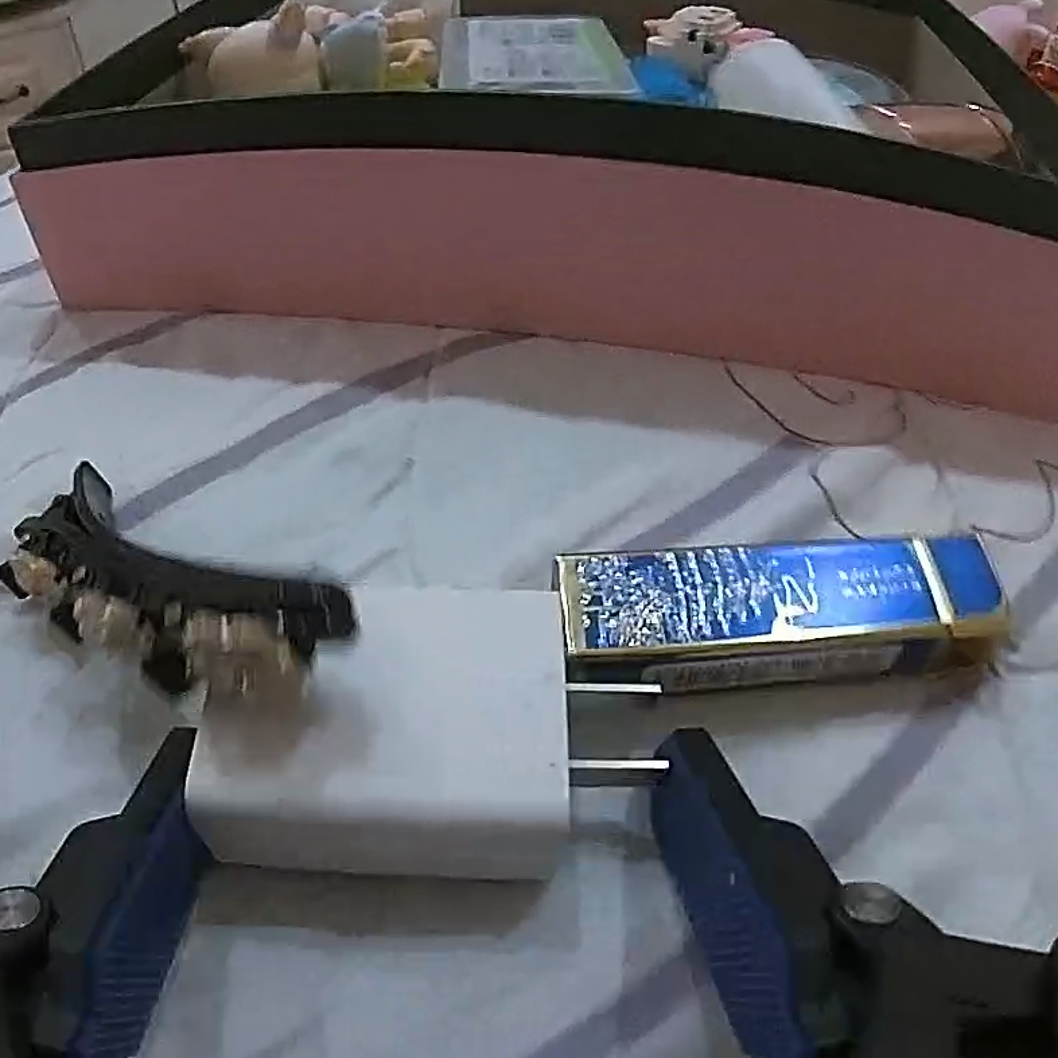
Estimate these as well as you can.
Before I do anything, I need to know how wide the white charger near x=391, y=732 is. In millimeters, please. 49 millimeters.
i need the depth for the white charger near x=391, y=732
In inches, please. 4.1 inches.
